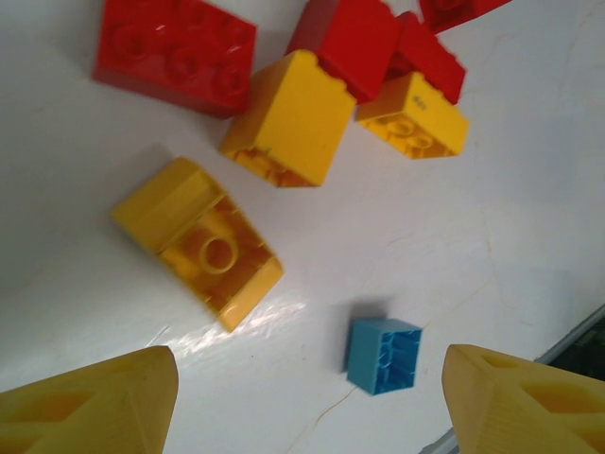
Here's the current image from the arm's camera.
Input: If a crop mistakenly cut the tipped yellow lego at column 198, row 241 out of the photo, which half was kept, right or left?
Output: Right
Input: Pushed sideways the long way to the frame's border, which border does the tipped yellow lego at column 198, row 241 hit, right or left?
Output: Right
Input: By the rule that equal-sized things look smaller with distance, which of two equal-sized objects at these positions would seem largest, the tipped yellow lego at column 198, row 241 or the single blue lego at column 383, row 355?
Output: The tipped yellow lego
